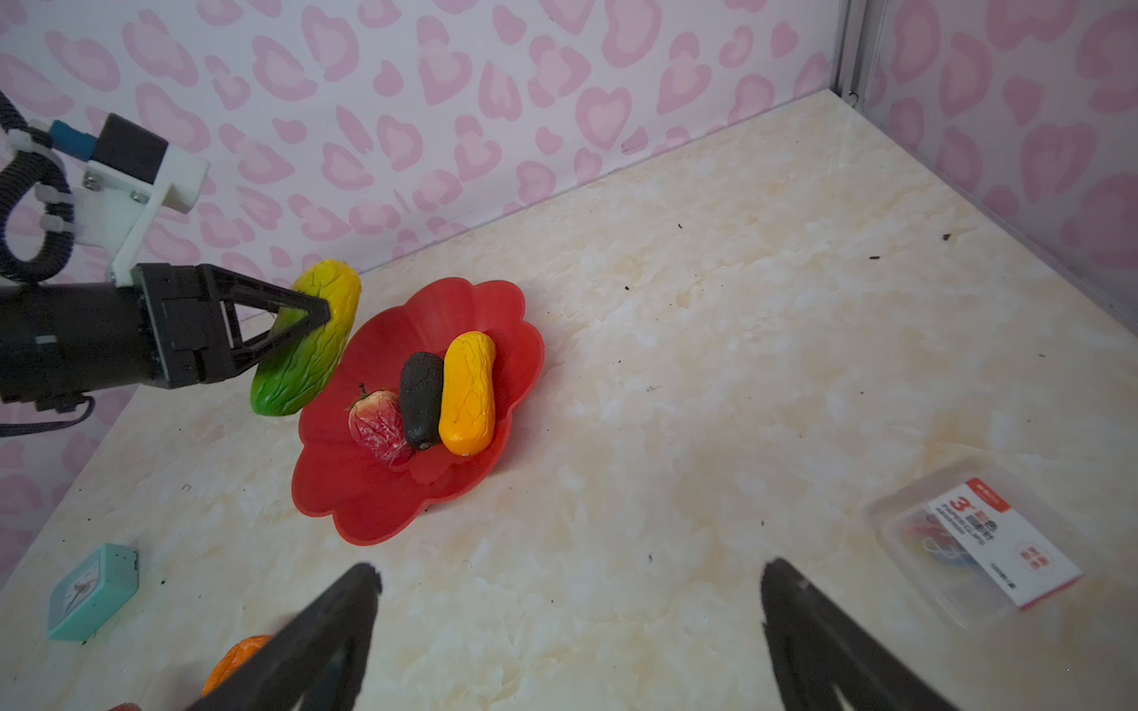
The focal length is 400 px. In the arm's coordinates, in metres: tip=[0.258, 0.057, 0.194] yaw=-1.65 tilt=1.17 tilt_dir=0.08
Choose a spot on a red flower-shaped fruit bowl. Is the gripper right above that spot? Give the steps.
Red flower-shaped fruit bowl: pixel (373, 497)
Where the gripper would land: (674, 647)
Gap right in the picture ≈ -0.236 m
Gap up in the picture ≈ 0.107 m
Picture right, in the arm's axes = (cos(yaw), sin(yaw)) = (cos(-1.65), sin(-1.65)) = (-0.079, -0.997)
Picture up, in the arm's axes = (-sin(yaw), cos(yaw)) = (0.997, -0.079)
Move = gap right × picture right + gap up × picture up = -0.236 × (-0.079, -0.997) + 0.107 × (0.997, -0.079) = (0.125, 0.227) m
Goal = tip + move = (0.258, 0.057) + (0.125, 0.227) = (0.383, 0.284) m
Distance to move = √(0.125² + 0.227²) = 0.259 m
Lined up (within 0.02 m)? 0.259 ≥ 0.02, so no
